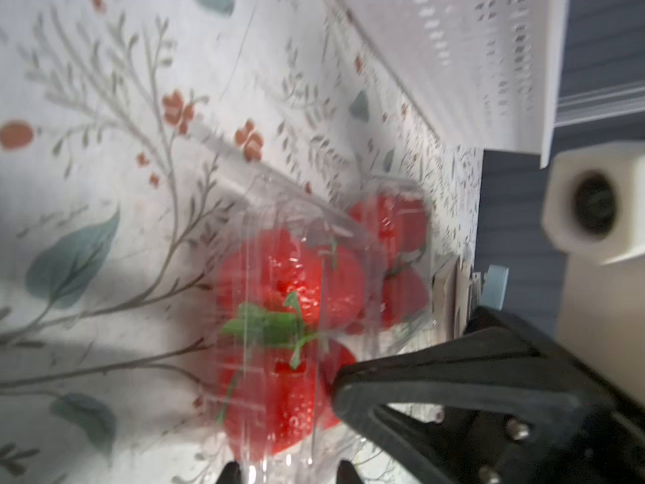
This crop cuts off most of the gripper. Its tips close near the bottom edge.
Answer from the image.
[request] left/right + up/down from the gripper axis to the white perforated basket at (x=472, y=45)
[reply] Shift 110 millimeters right and 118 millimeters up.
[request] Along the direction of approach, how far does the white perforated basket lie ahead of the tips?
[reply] The white perforated basket is 176 millimeters ahead.
